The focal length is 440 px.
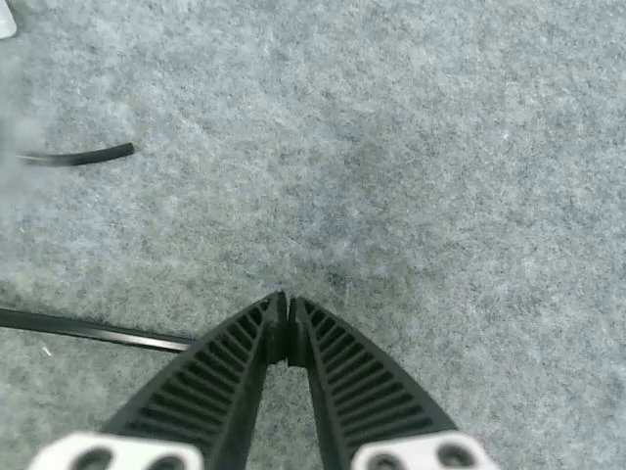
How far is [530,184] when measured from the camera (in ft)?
0.701

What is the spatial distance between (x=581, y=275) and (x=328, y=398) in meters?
0.169

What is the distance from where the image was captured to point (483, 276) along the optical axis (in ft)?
0.633

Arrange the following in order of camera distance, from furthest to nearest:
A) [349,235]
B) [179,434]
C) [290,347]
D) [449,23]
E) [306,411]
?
[449,23] > [349,235] > [306,411] > [290,347] > [179,434]

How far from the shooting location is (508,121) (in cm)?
21.9

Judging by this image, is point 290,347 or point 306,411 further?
point 306,411

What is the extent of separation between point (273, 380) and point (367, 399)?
75 millimetres

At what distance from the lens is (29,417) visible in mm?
134

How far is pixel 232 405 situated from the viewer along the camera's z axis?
8.8cm

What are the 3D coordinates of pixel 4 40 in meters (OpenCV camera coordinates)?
(-0.117, -0.071, 0.160)

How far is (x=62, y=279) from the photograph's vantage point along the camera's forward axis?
0.146 metres

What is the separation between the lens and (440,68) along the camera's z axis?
0.706 ft

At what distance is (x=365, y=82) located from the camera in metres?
0.200

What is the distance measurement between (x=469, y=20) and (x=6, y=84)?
21.0cm

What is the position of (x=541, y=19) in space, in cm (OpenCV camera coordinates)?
(12.1, -12.0, 24.4)

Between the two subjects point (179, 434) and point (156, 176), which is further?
point (156, 176)

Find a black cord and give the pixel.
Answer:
(89,328)

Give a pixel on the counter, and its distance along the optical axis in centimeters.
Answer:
(440, 147), 20.4 centimeters

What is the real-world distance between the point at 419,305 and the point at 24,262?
143mm
